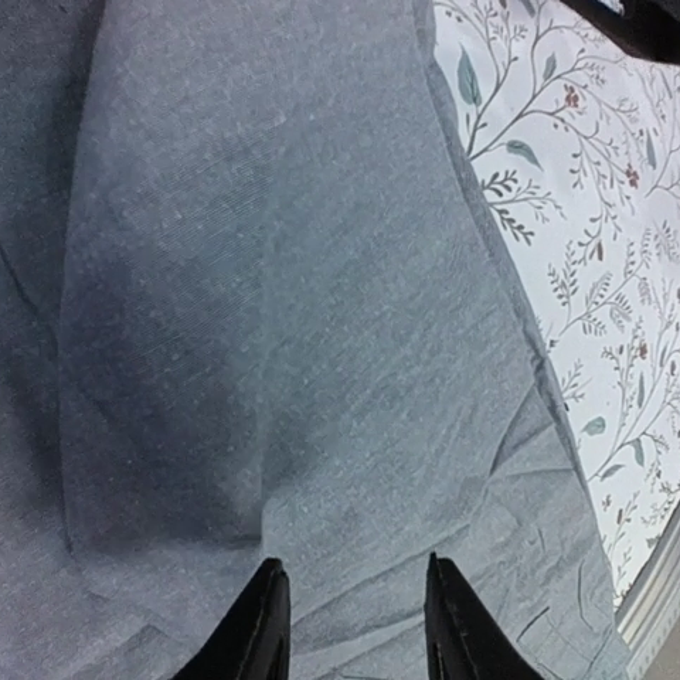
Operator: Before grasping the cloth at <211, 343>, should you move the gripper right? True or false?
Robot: False
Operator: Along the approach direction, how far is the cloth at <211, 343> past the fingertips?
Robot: 2.0 inches
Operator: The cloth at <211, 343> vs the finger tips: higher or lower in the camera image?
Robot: Higher
